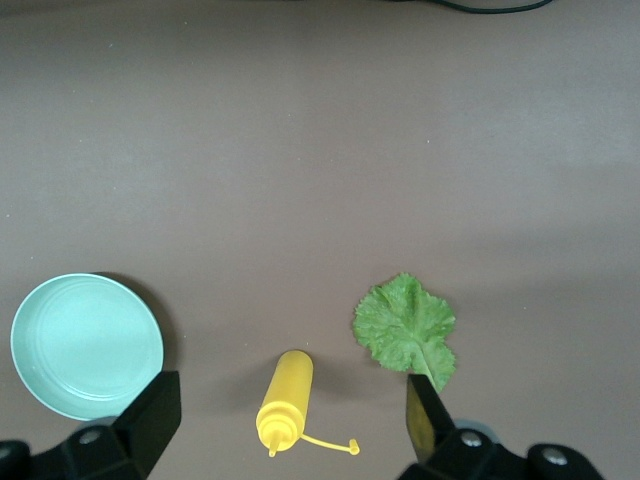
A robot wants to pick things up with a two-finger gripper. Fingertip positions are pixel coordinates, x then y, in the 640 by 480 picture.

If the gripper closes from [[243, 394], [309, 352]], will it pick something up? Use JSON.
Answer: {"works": false, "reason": "misses"}

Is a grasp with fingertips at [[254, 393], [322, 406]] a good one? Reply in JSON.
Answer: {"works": false, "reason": "slips"}

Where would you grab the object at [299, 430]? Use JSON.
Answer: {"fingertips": [[248, 409], [315, 426]]}

